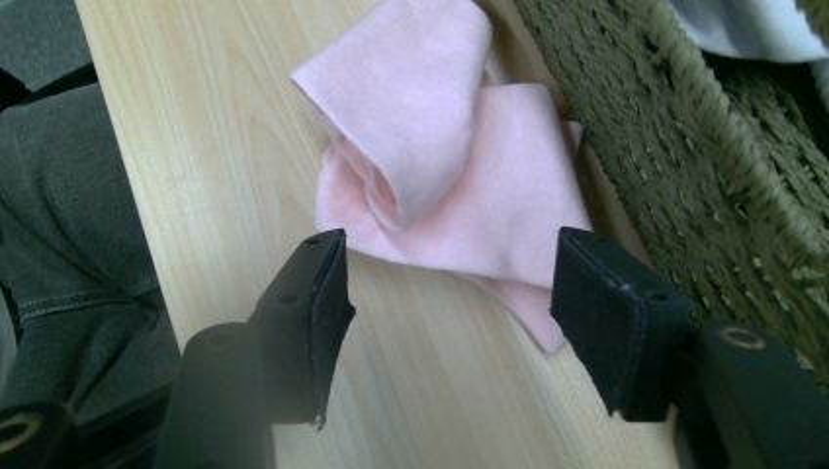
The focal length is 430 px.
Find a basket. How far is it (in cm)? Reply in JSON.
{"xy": [706, 126], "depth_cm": 10.6}
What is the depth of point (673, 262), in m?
0.15
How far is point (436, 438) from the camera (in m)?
0.17
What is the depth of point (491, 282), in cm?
17.6
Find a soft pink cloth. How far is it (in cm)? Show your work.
Position in the image: (446, 190)
Endpoints: (302, 66), (585, 216)
Span in pixels = √((585 − 302)² + (216 − 66)²) = 320 px
True span ≈ 11.6 cm
Depth = focal length × true span / span in pixels = 430 × 11.6 / 320 = 15.6 cm
